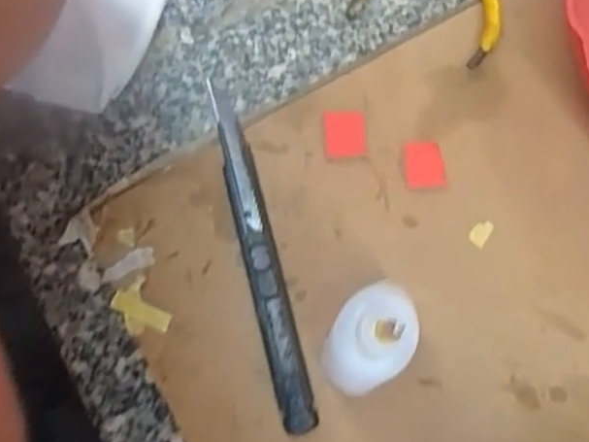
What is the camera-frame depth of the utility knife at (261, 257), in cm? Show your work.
Edge pixels: (216, 86), (304, 435)
Physical size across the line of sight ≈ 16.2 cm
Size in pixels = √((304 − 216)² + (435 − 86)²) = 360 px
Focal length ≈ 640 px
Distance = focal length × physical size ÷ size in pixels = 640 × 16.2 ÷ 360 = 28.8 cm
